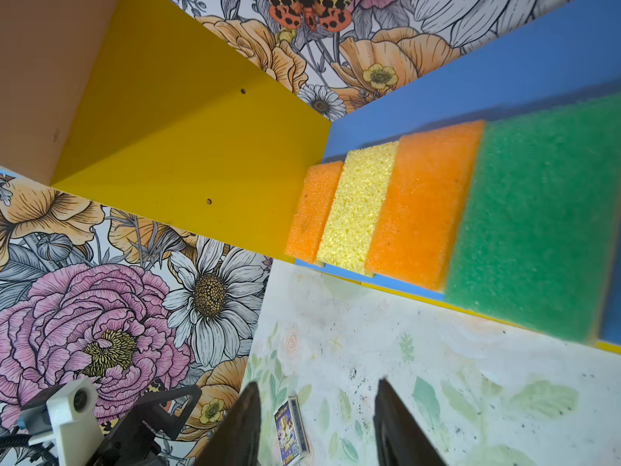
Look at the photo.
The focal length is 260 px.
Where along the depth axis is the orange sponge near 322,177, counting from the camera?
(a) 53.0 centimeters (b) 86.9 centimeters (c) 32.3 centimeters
c
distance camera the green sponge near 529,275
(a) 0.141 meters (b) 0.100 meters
a
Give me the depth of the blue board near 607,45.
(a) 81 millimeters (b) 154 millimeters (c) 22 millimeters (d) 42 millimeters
b
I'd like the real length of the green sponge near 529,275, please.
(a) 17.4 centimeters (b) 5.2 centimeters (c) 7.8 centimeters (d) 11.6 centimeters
d
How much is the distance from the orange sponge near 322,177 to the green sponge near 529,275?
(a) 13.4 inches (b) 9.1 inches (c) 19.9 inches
b
